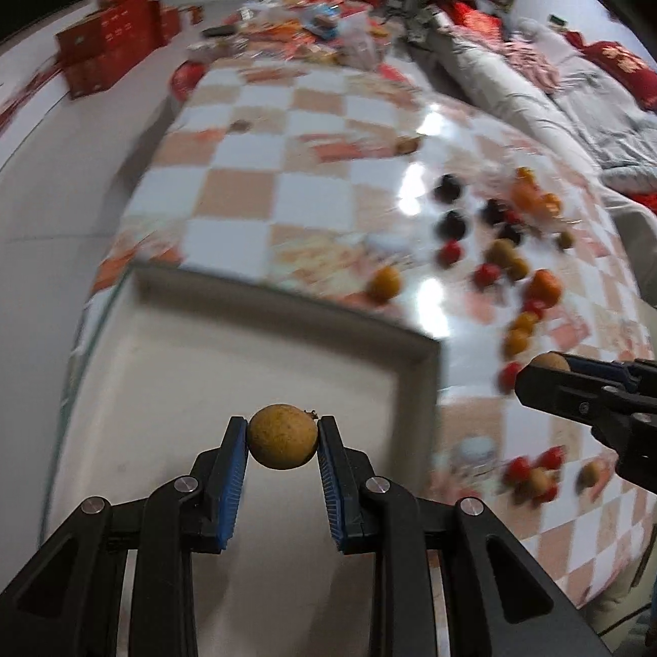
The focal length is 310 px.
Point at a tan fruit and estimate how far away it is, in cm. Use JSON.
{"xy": [283, 434], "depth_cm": 10.7}
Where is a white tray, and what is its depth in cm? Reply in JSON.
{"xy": [191, 349], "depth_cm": 20.0}
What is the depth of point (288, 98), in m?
0.303
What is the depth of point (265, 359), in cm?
20.1
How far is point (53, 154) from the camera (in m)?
1.002
